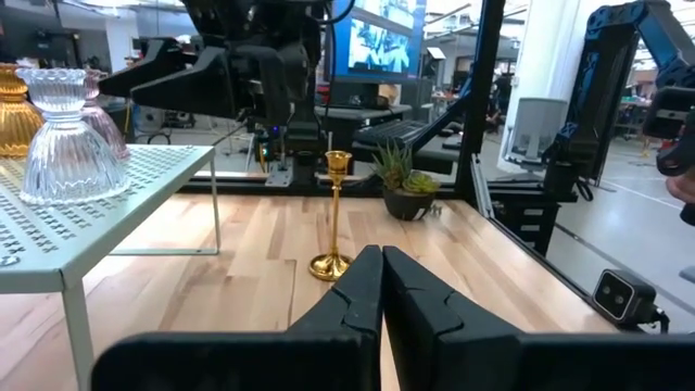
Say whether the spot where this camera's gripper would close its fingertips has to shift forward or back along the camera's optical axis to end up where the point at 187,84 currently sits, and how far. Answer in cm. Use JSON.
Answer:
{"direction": "forward", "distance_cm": 15.9}

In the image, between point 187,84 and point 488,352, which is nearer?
point 488,352

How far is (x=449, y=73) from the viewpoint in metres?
3.16

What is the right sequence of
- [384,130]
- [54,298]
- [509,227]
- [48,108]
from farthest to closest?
1. [384,130]
2. [509,227]
3. [54,298]
4. [48,108]

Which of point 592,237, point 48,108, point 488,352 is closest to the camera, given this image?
point 488,352

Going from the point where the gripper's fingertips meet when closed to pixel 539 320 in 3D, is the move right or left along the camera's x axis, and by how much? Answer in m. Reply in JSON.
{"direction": "right", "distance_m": 0.192}

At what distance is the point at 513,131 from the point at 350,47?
190.2cm

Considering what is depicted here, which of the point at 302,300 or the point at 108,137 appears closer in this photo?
the point at 108,137

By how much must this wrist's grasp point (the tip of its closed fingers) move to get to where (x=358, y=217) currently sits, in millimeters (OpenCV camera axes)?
(4, 13, 475)

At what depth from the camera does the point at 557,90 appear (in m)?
2.42

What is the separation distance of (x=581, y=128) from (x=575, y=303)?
38.5 cm

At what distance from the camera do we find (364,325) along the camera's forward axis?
6.0 centimetres

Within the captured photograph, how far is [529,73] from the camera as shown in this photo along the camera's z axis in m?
2.51

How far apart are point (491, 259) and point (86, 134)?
47.0 cm

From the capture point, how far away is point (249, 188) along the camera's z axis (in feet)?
2.14

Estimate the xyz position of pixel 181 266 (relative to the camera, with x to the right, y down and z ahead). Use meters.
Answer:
(-0.203, 0.082, 0.421)

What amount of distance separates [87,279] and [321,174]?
0.44 m

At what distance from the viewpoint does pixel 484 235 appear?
1.815 feet

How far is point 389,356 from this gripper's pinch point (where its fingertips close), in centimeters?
24.2

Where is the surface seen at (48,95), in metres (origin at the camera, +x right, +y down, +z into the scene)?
(-0.209, -0.071, 0.240)

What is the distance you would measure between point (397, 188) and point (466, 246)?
142 millimetres

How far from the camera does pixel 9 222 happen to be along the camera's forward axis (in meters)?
0.20

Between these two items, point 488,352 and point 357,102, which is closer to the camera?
point 488,352

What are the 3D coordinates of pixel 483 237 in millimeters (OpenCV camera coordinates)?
(208, 61, 549)

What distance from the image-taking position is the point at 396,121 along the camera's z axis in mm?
1060

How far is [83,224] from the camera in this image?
201 mm

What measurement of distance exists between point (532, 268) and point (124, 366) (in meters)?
0.51
